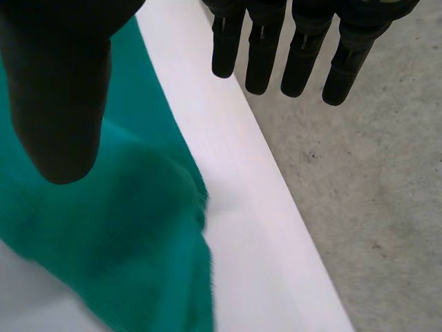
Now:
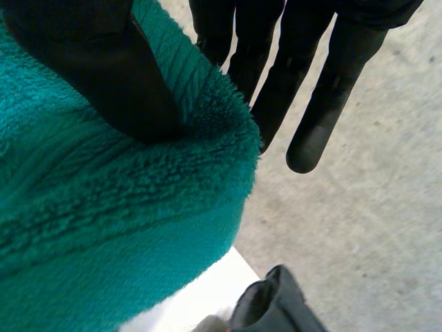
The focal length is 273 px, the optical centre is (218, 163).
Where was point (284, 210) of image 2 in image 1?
[417, 244]
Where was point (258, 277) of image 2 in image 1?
[344, 314]
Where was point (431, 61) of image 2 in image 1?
out of view
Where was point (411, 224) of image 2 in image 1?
out of view
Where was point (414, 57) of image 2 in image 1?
out of view
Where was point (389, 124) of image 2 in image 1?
out of view
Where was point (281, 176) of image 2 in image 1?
[428, 196]
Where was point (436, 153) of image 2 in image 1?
out of view
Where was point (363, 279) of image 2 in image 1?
out of view
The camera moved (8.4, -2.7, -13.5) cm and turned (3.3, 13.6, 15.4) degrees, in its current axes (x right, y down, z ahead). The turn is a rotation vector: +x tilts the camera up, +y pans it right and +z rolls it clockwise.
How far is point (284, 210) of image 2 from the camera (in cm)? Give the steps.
In image 1: (417, 244)
Lens distortion: small
Corrected for the turn = (417, 244) rotated by (-3.3, -13.6, -15.4) degrees = (347, 208)
Disparity in x = 347 - 284 = 63 px
Pixels from centre = 347 - 218 = 129 px
Depth = (focal length * move right - pixels from centre * move ahead) / disparity = (273 * 8.4 - 129 * (-13.5)) / 63 = (2293.2 - (-1741.5)) / 63 = 4034.7 / 63 = 64.0 cm
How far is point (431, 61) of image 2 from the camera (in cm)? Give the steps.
In image 1: out of view, so can't triangulate
Depth ≈ 45.3 cm
